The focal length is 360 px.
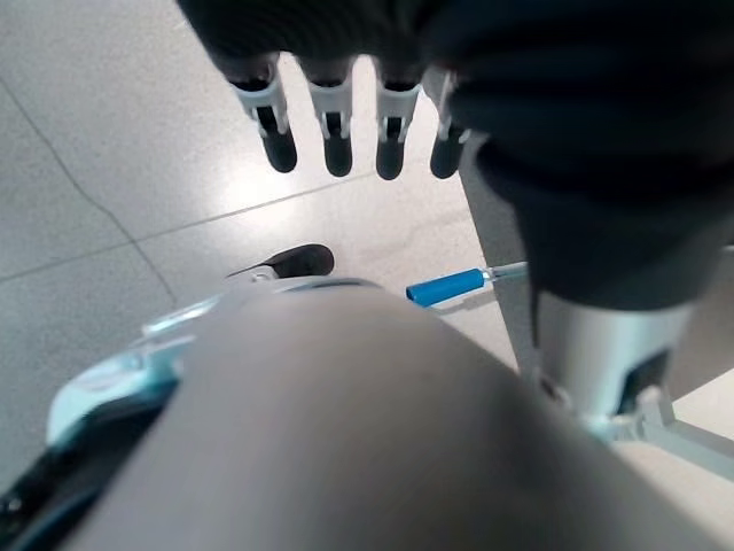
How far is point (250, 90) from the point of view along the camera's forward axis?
125 mm

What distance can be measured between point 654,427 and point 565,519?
0.656m

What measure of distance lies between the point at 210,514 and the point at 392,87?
0.139 metres

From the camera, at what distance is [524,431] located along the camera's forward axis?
88 mm

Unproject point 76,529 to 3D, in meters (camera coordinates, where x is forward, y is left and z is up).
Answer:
(0.076, 0.063, -0.050)

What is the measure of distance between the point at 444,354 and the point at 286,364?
0.047 meters

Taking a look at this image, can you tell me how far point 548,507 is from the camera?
7.4cm

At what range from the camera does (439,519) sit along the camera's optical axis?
0.068 metres

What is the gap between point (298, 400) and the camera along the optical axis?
0.308ft

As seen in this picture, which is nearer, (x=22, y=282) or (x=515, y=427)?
(x=515, y=427)

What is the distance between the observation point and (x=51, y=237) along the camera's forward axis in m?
0.549

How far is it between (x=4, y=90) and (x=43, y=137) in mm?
94

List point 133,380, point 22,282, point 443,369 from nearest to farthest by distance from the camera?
point 443,369
point 133,380
point 22,282

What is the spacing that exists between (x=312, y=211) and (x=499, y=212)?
1.201 ft

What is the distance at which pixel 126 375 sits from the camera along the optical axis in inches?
5.22

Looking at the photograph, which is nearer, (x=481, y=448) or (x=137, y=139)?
(x=481, y=448)

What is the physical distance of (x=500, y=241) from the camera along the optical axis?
0.710 meters

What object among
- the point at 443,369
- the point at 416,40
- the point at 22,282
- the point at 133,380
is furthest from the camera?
the point at 22,282

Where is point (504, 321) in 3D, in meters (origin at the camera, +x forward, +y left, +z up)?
(0.708, -0.260, -0.053)

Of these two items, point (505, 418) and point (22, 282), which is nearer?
point (505, 418)

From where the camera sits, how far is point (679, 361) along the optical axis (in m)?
0.809

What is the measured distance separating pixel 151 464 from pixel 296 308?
6.3cm

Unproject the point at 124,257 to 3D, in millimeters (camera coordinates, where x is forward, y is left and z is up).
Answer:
(568, 390, 59)
